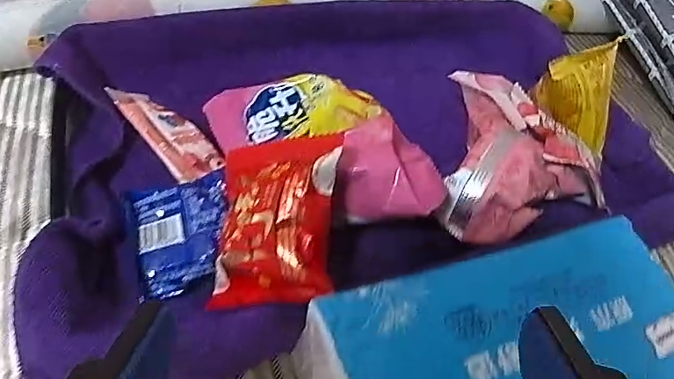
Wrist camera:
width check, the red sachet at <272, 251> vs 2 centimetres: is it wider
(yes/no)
yes
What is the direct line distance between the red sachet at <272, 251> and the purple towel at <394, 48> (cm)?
22.0 centimetres
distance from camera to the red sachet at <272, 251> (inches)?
7.6 inches
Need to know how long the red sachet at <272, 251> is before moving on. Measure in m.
0.065 metres
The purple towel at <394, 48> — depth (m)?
0.372 metres
